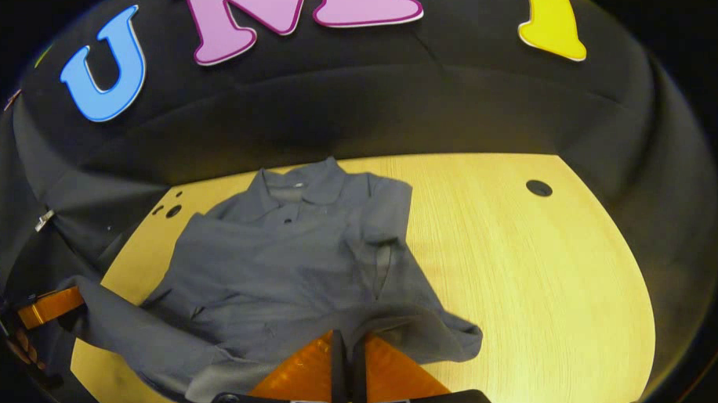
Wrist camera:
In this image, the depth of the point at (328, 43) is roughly 311 millimeters.
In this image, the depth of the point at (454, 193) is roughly 423 millimeters.
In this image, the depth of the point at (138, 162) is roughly 501 millimeters.
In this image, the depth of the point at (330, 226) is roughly 386 millimeters.
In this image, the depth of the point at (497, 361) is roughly 183 millimeters.
